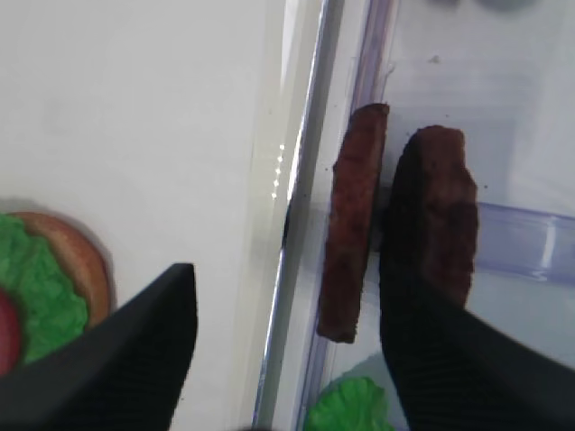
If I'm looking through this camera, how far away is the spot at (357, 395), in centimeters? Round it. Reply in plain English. From where the picture was taken, the spot at (357, 395) is about 22 cm away.
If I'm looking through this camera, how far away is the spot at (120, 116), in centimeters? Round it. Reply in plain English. From where the picture was taken, the spot at (120, 116) is about 23 cm away.
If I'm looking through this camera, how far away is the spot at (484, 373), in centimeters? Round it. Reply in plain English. From where the picture was taken, the spot at (484, 373) is about 7 cm away.
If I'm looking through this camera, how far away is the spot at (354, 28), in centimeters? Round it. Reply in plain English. From where the picture was taken, the spot at (354, 28) is about 21 cm away.
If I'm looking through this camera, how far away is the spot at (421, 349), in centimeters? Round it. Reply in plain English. From where the picture was taken, the spot at (421, 349) is about 9 cm away.
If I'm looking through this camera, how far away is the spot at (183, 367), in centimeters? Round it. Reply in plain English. From where the picture was taken, the spot at (183, 367) is about 11 cm away.
